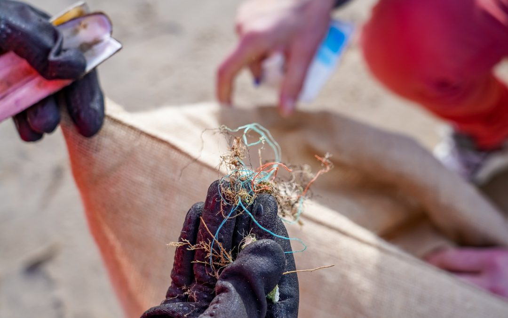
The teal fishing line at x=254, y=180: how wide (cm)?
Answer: About 6 centimetres.
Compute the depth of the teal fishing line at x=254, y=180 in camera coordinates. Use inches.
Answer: About 18 inches.
